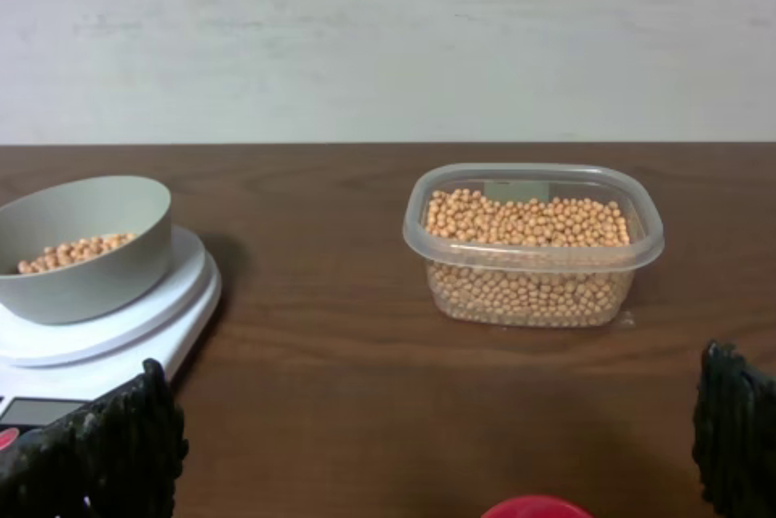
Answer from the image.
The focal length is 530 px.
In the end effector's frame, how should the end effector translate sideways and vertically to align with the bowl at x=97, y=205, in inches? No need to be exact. 9 in to the left; 3 in down
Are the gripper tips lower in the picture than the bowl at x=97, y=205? Yes
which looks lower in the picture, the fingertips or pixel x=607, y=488 Pixel x=607, y=488
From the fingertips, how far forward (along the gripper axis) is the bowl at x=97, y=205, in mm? 271 mm
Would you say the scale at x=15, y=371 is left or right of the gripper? Left
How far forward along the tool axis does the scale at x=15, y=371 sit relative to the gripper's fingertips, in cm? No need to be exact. 16 cm
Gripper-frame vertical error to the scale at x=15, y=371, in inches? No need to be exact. 5 in down
